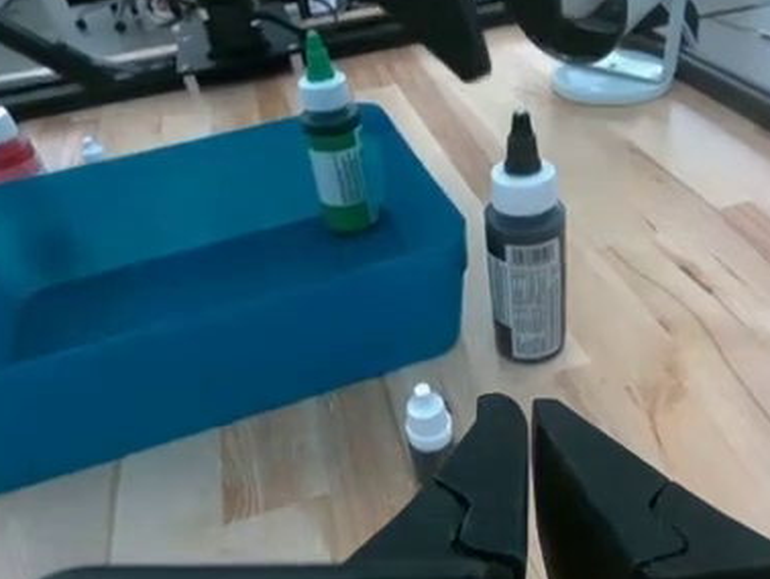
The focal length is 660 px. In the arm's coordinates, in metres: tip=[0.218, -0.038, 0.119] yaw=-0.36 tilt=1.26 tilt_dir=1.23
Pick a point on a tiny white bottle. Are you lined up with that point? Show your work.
Tiny white bottle: at (424, 420)
Going straight down, the gripper lands: below the picture
Offset right in the picture ≈ -0.031 m
Offset up in the picture ≈ 0.094 m
Picture right, in the arm's axes = (cos(yaw), sin(yaw)) = (cos(-0.36), sin(-0.36)) = (0.936, -0.352)
Picture up, in the arm's axes = (-sin(yaw), cos(yaw)) = (0.352, 0.936)
Move = offset right × picture right + offset up × picture up = -0.031 × (0.936, -0.352) + 0.094 × (0.352, 0.936) = (0.004, 0.099) m
Target = tip + move = (0.218, -0.038) + (0.004, 0.099) = (0.222, 0.061) m
Distance to move = √(0.004² + 0.099²) = 0.099 m
Lined up (within 0.02 m)? 0.099 ≥ 0.02, so no
